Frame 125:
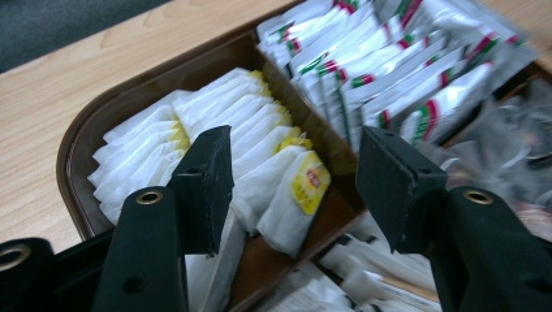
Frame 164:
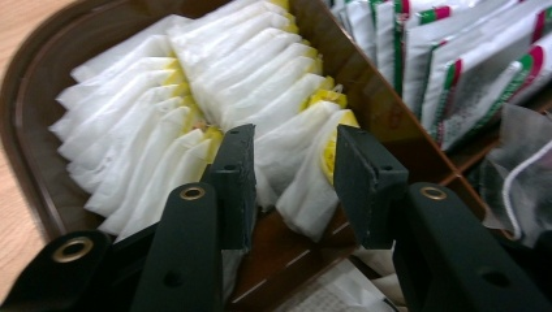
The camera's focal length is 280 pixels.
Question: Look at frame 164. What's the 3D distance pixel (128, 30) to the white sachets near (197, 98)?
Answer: 4.2 cm

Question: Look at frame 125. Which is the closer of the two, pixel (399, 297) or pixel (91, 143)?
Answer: pixel (399, 297)

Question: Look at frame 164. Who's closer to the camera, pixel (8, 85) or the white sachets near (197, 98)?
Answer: pixel (8, 85)

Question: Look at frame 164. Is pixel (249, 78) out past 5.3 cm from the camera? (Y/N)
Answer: Y

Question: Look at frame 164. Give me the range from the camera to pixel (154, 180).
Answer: 11.1 cm

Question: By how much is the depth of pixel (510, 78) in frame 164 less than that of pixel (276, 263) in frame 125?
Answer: 6.8 cm

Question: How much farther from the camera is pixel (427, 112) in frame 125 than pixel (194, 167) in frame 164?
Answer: 2.4 cm

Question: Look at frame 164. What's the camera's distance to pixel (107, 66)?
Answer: 12.0 cm

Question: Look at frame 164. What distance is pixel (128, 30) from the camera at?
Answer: 12.3 cm

